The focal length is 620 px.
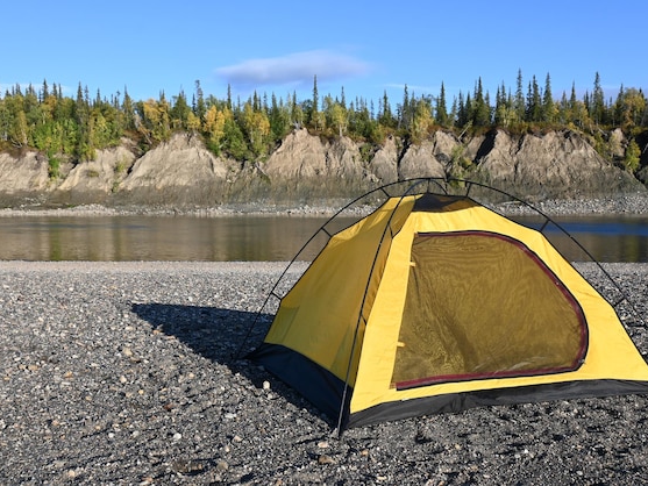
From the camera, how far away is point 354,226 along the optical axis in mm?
8917

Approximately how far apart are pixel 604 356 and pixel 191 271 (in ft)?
56.3

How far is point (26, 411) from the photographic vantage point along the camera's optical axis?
24.1 feet

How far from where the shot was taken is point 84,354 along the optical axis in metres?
10.00

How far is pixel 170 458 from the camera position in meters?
6.09

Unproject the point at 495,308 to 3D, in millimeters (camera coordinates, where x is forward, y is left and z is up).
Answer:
(8359, -2299, -884)

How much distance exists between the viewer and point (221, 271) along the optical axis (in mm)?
23241

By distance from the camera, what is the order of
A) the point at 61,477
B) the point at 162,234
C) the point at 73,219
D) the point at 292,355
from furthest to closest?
the point at 73,219
the point at 162,234
the point at 292,355
the point at 61,477

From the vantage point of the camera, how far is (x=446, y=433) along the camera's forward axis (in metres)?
6.73

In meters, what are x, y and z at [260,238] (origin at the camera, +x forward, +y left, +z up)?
(42.57, 4.39, 0.28)

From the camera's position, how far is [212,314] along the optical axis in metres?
13.6

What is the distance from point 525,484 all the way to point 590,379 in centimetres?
277

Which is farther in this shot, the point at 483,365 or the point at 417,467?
the point at 483,365

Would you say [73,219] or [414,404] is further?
[73,219]

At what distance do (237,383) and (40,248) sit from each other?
30859mm

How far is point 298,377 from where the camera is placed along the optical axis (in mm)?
8310

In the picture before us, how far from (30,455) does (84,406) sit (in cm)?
145

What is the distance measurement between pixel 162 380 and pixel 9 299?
8.22m

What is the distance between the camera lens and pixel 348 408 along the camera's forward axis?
272 inches

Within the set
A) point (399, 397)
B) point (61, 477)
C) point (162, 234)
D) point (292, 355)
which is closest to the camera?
point (61, 477)

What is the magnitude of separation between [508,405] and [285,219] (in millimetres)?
62029

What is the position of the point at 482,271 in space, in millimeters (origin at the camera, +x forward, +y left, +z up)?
(8303, -2113, -381)

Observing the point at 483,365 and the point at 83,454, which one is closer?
the point at 83,454
